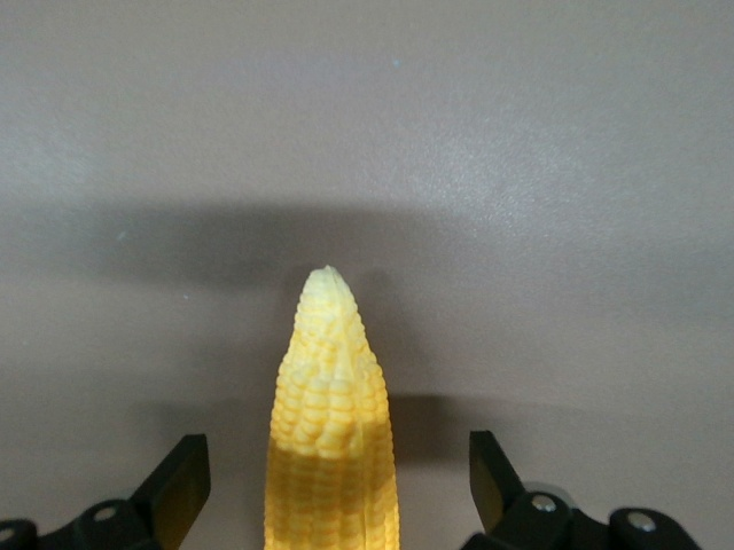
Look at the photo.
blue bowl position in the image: Not found.
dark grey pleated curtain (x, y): No dark grey pleated curtain visible.
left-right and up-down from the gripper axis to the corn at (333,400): 0.001 m to the left; 0.025 m up.
